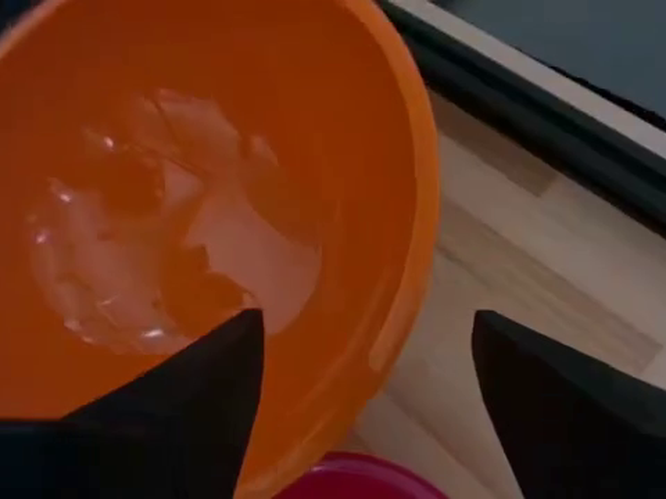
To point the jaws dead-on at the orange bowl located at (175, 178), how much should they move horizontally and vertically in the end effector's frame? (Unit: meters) 0.086 left and 0.011 up
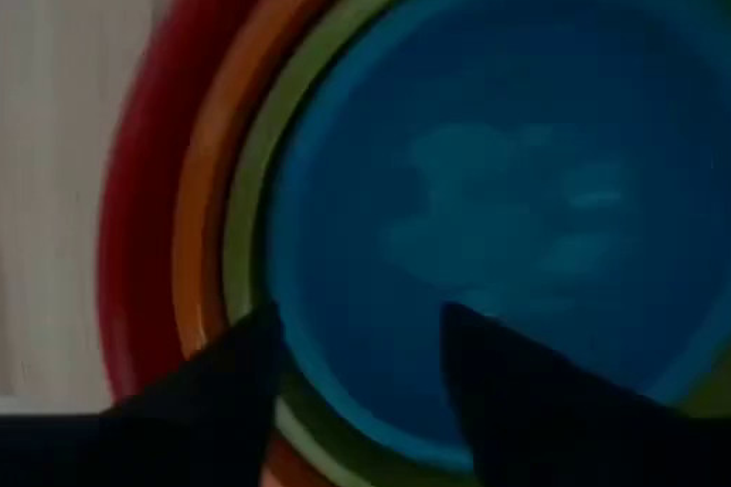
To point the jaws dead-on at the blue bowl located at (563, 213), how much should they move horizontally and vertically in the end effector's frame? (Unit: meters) 0.079 right and 0.008 up
